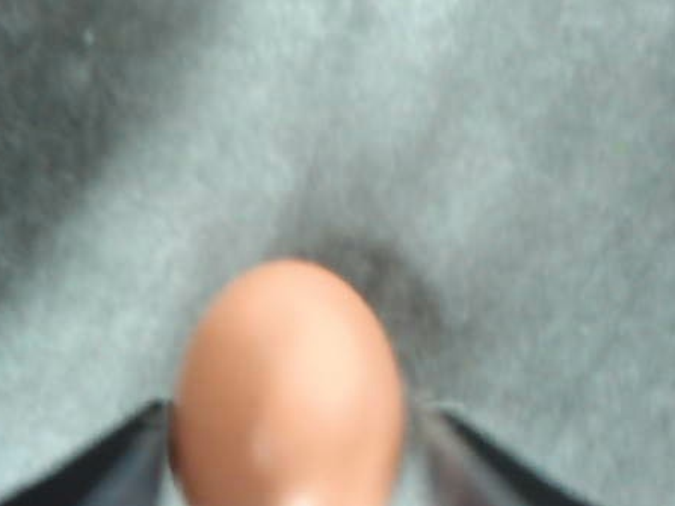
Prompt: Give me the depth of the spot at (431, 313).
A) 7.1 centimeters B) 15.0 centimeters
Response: B)

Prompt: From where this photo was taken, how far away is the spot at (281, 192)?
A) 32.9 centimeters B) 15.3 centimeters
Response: B)

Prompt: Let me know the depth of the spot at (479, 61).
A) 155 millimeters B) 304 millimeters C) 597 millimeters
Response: A)

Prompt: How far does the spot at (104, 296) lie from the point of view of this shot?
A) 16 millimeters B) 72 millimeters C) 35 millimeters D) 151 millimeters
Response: D)

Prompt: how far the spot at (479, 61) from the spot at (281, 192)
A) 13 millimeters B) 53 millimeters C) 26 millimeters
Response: B)

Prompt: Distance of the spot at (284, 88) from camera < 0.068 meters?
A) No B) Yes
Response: A)

